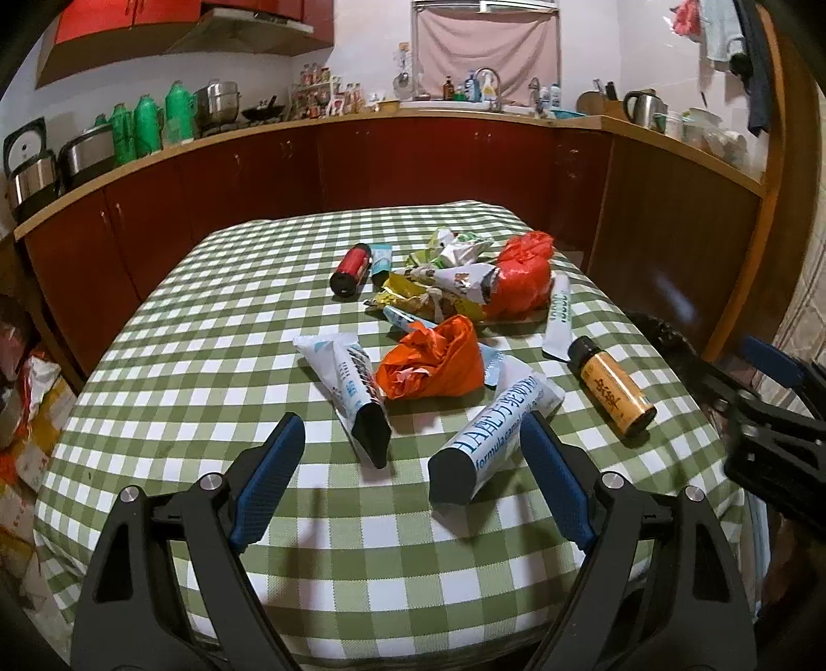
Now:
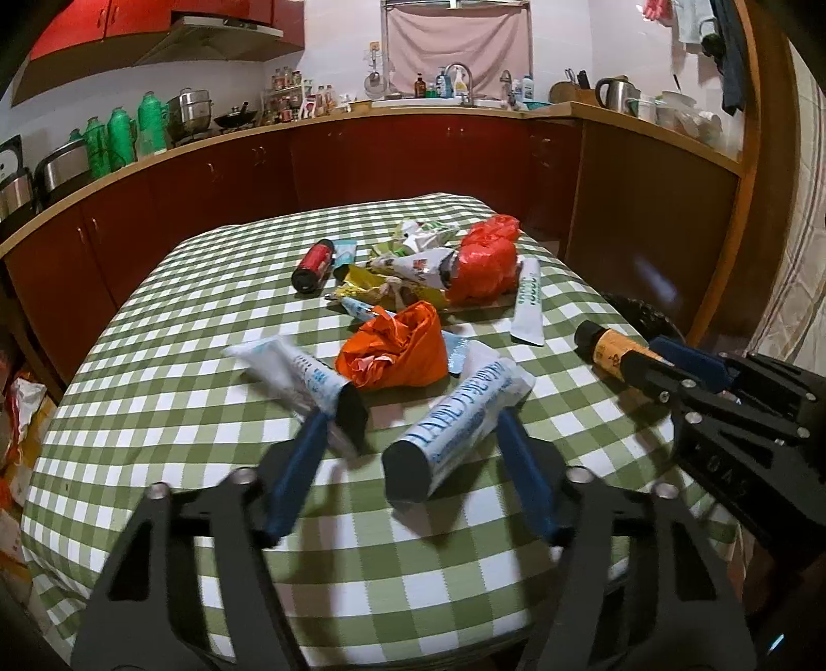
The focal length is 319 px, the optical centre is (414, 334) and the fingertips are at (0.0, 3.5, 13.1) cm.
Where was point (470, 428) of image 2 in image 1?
[508, 438]
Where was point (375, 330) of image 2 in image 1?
[414, 343]
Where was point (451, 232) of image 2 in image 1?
[486, 243]
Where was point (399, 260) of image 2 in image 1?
[441, 272]
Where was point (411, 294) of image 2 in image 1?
[451, 306]
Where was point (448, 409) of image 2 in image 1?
[489, 420]
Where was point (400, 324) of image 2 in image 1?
[439, 336]
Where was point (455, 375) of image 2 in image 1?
[491, 387]
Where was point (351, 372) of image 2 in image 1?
[390, 384]
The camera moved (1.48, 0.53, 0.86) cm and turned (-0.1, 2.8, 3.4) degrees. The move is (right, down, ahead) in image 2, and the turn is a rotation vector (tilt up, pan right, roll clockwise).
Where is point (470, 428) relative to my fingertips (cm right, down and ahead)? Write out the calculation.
Match in image 1: (508, 438)
Lens distortion: too large to triangulate
Depth ≈ 11.4 cm
Right of the camera ≈ 2.1 cm
Down from the camera ≈ 3.5 cm
Offset = (right, down, depth) − fingertips = (2.1, 3.5, 11.4) − (0.0, 3.5, 13.1) = (2.1, 0.0, -1.7) cm
Would closing now pinch that exact spot? maybe
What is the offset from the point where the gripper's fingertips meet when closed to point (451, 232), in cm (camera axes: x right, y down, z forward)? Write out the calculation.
Match in image 1: (486, 243)
Lens distortion: too large to triangulate
Depth ≈ 29.5 cm
Right of the camera ≈ 3.5 cm
Down from the camera ≈ -9.8 cm
Offset = (right, down, depth) − fingertips = (3.5, -9.8, 29.5) − (0.0, 3.5, 13.1) = (3.5, -13.3, 16.4) cm
Would closing now pinch that exact spot? no
